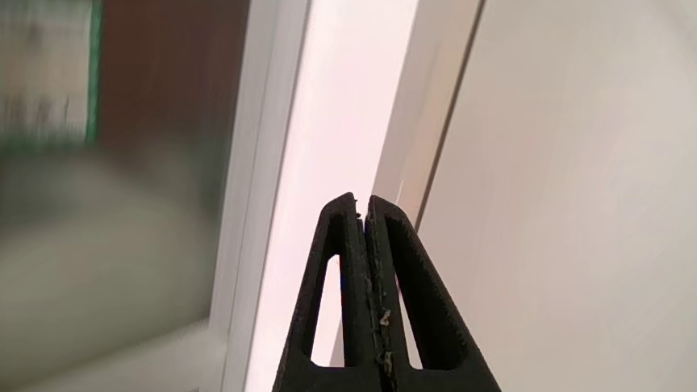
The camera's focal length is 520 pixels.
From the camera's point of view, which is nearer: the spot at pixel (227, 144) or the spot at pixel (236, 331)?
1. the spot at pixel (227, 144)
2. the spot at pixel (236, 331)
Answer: 1
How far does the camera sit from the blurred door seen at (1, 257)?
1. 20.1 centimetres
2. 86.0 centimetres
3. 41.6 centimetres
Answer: 3
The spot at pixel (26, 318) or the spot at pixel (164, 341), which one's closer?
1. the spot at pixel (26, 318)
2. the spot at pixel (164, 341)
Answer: 1
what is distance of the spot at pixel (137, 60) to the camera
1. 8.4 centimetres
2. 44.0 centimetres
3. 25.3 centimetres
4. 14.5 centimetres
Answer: 2
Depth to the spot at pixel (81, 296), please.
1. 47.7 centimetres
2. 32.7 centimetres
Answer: 1
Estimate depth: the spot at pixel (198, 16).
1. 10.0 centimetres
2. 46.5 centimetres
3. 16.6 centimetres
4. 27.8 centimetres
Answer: 2
